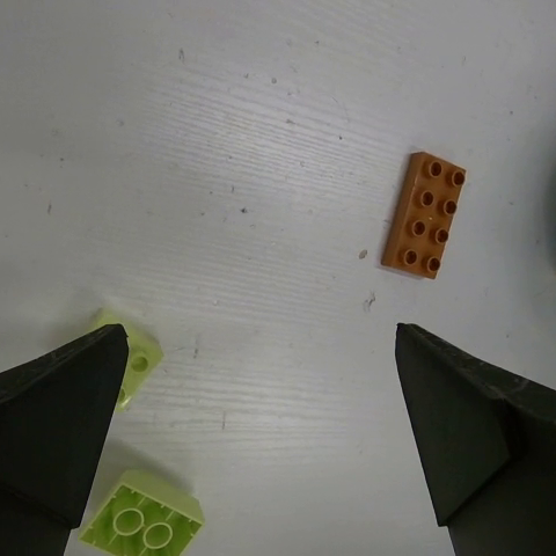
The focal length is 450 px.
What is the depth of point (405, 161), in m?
0.245
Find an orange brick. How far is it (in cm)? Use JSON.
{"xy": [425, 212], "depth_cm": 24.3}
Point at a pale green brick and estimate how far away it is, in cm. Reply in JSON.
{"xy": [137, 357], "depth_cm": 19.2}
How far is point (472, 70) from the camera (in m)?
0.251
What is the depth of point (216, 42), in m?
0.202
